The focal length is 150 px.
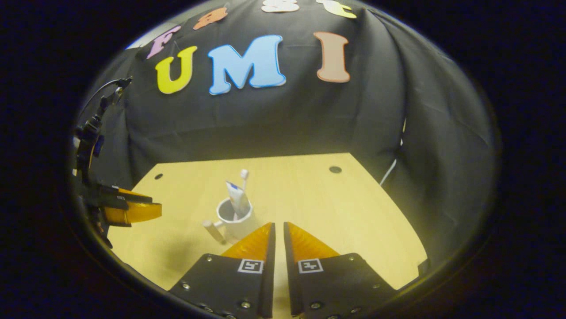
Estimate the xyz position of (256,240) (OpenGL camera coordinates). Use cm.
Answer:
(-1.9, -6.4, -11.0)

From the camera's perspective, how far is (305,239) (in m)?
0.111

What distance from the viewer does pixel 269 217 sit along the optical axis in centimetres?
38.1

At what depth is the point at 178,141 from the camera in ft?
2.052

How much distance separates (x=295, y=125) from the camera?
23.09 inches

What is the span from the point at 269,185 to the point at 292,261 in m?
0.423

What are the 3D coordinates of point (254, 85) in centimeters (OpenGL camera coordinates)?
(-9.8, 39.6, -47.9)

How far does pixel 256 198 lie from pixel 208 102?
1.678ft

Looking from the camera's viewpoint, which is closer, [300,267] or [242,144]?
[300,267]

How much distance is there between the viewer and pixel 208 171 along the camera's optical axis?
60.4 cm

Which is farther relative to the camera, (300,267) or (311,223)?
(311,223)

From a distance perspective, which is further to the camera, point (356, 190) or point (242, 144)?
point (242, 144)

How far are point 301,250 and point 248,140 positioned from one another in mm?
601

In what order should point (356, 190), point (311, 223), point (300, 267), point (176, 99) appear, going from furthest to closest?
point (176, 99) → point (356, 190) → point (311, 223) → point (300, 267)

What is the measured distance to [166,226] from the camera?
32.8cm

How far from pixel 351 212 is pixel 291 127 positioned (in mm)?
441

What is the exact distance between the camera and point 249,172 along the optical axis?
1.892 ft

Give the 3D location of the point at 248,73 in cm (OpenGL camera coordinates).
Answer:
(-12.3, 45.0, -44.6)

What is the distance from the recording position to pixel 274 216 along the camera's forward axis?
381 mm

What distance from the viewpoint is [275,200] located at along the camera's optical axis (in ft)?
1.439

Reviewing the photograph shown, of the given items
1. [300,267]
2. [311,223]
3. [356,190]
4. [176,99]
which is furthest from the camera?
[176,99]

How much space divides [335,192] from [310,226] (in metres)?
0.165

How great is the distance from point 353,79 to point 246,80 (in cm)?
45.6
